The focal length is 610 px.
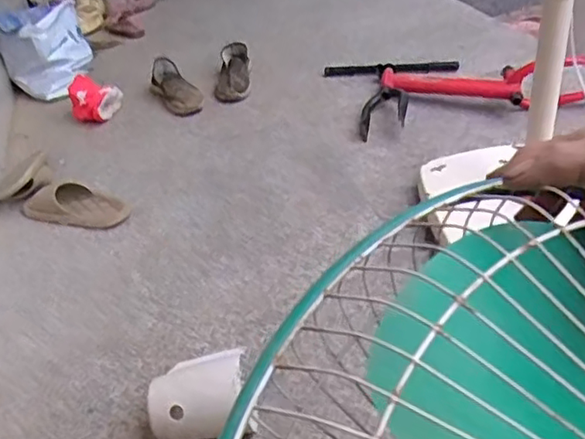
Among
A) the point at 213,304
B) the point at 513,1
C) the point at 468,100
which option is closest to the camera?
the point at 213,304

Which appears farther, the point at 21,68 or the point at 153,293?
the point at 21,68

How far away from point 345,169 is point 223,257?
0.37m

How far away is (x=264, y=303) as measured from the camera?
103.1 cm

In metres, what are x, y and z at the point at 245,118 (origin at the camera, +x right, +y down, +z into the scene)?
(-0.120, -0.258, 1.548)

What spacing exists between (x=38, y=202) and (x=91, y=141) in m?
0.30

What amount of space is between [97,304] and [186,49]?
42.52 inches

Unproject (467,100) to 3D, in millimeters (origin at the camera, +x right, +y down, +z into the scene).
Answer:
(431, -294, 1488)

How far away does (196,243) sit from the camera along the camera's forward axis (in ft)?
3.83

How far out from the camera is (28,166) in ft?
4.24

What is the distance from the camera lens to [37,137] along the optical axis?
1.51m

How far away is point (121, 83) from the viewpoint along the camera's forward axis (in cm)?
176.3

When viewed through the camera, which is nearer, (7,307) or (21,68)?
(7,307)

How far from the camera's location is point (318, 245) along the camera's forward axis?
115.8cm

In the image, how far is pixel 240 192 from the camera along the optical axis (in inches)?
50.89

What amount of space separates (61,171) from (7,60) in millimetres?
465

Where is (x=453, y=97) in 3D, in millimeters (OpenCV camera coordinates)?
(398, -302, 1500)

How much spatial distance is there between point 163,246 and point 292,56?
860mm

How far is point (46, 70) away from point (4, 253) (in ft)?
2.21

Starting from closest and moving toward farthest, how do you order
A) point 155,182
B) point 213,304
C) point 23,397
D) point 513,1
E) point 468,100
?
point 23,397
point 213,304
point 155,182
point 468,100
point 513,1

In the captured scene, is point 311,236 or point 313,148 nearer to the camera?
point 311,236

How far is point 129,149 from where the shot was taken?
1453mm

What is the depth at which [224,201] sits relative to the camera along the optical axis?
1.26m
